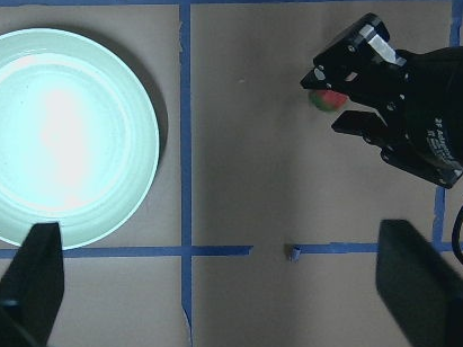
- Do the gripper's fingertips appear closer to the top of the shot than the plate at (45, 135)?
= no
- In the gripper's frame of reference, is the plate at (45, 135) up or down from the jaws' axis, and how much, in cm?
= down 5.1
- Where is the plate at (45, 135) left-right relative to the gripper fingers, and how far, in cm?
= left 14.1
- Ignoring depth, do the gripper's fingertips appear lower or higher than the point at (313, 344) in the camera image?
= higher
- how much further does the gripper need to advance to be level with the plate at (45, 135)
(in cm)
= 30.8
